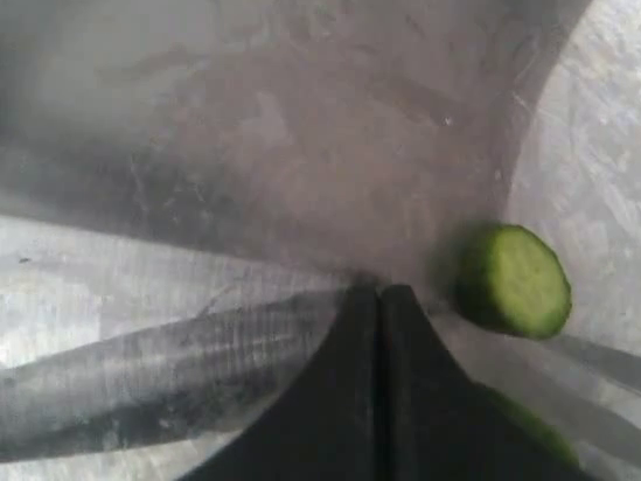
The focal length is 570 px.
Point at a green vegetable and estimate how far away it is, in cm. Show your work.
Position in the image: (511, 285)
Edge pixels: (460, 267), (570, 293)
Size in the image = √((570 - 460)² + (293 - 267)²) = 113 px
Physical size ≈ 2.3 cm
Depth = focal length · physical size / size in the image = 570 · 2.3 / 113 = 11.6 cm
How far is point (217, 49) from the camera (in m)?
0.11
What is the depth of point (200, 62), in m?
0.11
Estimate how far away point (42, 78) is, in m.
0.10
